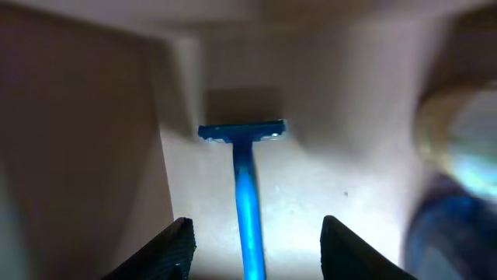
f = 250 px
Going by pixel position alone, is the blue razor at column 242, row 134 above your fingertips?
Yes.
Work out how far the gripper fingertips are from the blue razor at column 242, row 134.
4.4 centimetres.
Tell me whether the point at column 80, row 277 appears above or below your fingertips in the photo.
Below.
